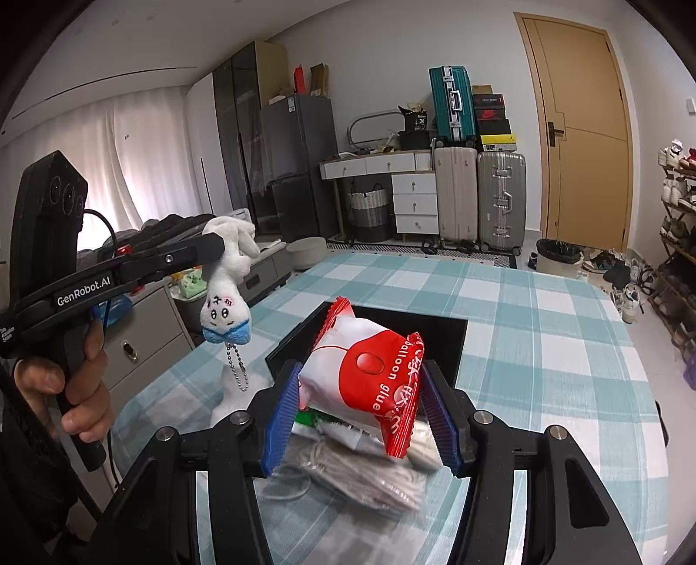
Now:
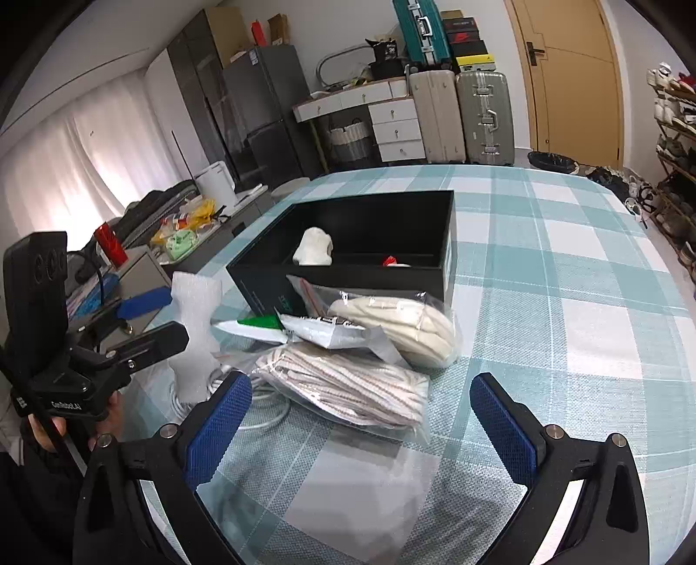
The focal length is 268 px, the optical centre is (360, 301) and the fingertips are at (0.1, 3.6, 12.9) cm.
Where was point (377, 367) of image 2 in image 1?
[390, 468]
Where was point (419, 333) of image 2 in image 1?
[426, 449]
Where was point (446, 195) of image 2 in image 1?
[462, 325]
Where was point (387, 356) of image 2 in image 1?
[398, 462]
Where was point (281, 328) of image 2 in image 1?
[314, 426]
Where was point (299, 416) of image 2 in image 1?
[317, 493]
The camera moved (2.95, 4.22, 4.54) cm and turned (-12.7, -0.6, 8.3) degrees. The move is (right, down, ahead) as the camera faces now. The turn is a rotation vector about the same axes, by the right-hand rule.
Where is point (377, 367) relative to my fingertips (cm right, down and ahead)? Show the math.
In image 1: (390, 468)
Lens distortion: too large to triangulate
Depth by eye ~ 14.1 cm
Right of the camera = (x - centre x) * depth / focal length = (377 - 360) * 14.1 / 268 = 0.9 cm
Down from the camera = (y - centre y) * depth / focal length = (367 - 301) * 14.1 / 268 = 3.5 cm
Offset = (right, down, depth) - fingertips = (0.9, 3.5, 14.1) - (0.1, 3.6, 12.9) = (0.8, -0.1, 1.2) cm
Between the fingers? maybe
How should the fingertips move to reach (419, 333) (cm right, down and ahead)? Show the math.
In image 1: (426, 449)
Lens distortion: too large to triangulate
Depth by eye ~ 14.0 cm
Right of the camera = (x - centre x) * depth / focal length = (419 - 360) * 14.0 / 268 = 3.1 cm
Down from the camera = (y - centre y) * depth / focal length = (333 - 301) * 14.0 / 268 = 1.7 cm
Offset = (right, down, depth) - fingertips = (3.1, 1.7, 14.0) - (0.1, 3.6, 12.9) = (3.0, -1.9, 1.1) cm
Between the fingers? no
